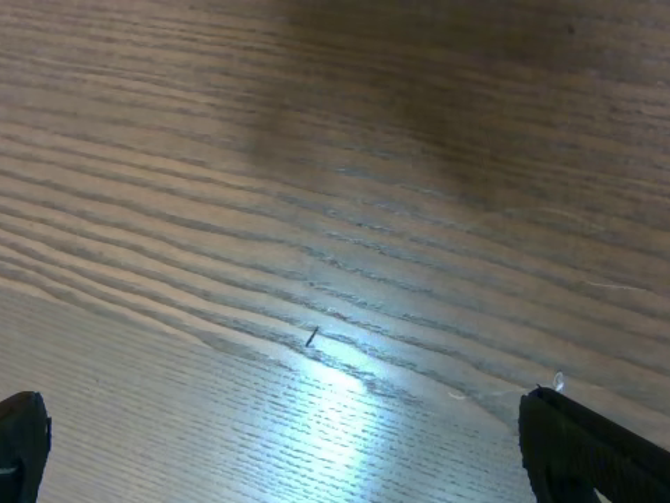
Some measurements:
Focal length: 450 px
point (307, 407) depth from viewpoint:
0.208 meters
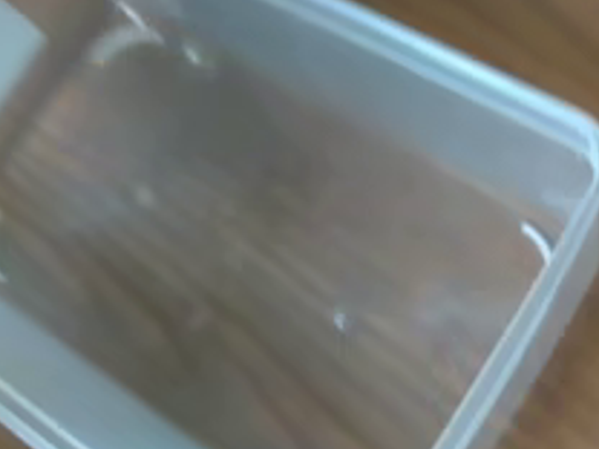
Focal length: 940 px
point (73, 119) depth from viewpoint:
0.496 meters
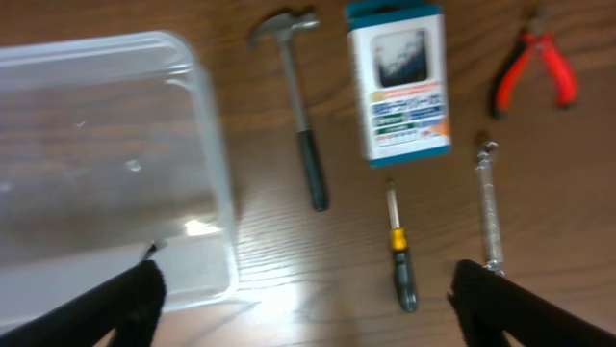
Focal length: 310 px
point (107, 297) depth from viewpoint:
0.069 meters
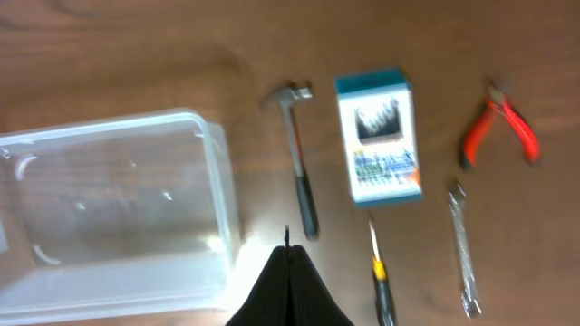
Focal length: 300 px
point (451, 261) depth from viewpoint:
0.358 meters
